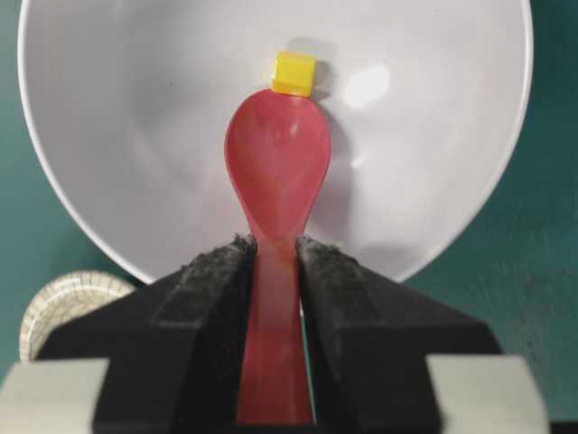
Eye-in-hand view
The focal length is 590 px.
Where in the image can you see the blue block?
No blue block visible
